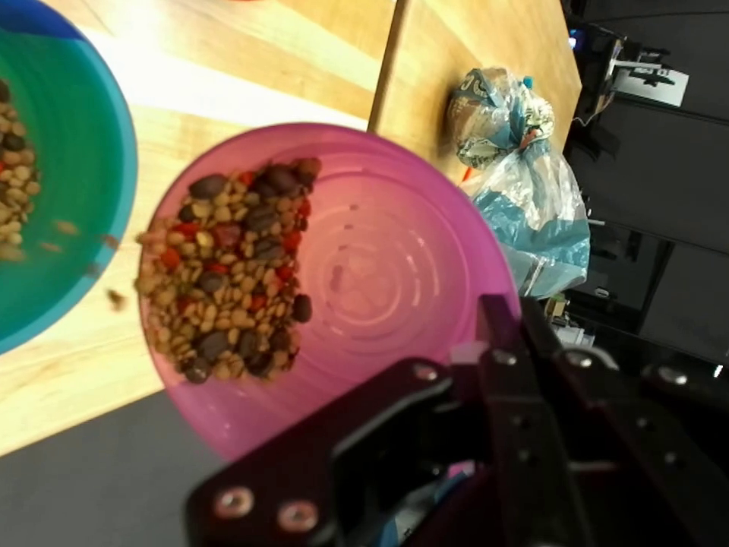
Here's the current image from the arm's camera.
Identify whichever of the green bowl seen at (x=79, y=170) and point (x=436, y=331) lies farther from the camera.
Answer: green bowl seen at (x=79, y=170)
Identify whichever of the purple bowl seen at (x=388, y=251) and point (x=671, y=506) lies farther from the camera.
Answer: purple bowl seen at (x=388, y=251)
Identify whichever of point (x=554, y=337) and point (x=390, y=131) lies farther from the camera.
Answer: point (x=390, y=131)
